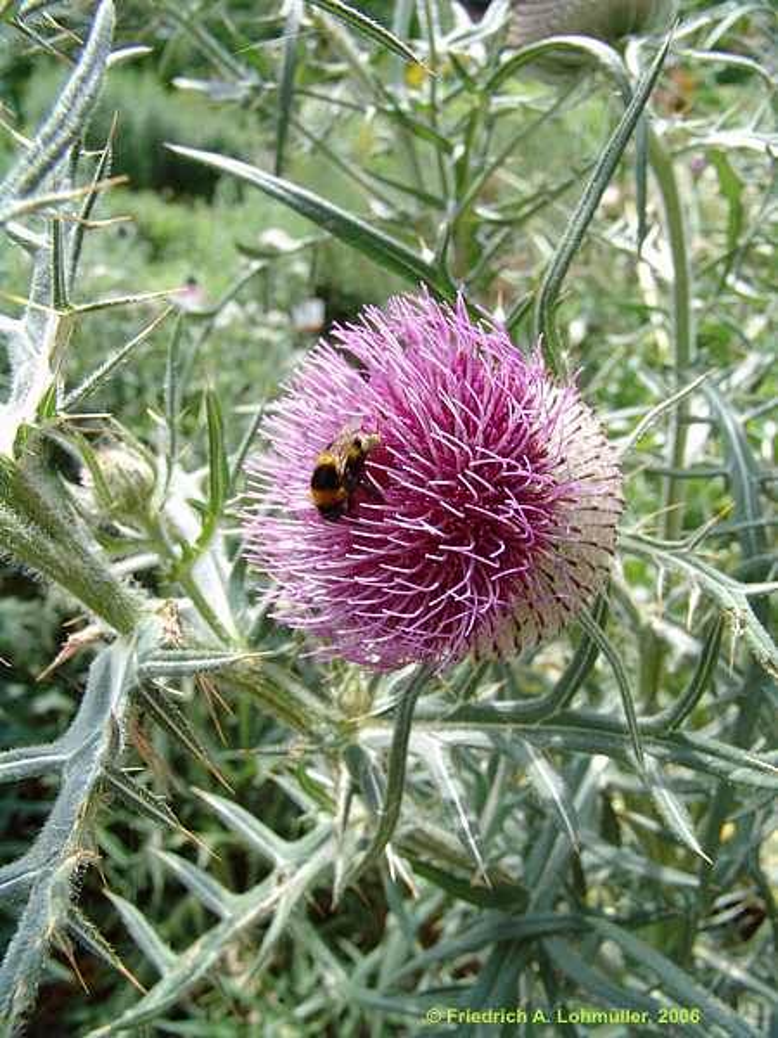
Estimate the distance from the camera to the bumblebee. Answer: 0.266 m
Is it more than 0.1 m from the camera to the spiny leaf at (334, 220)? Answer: yes
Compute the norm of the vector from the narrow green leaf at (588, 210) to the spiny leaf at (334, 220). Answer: 0.048 m
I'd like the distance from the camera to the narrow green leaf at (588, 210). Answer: 0.260 m
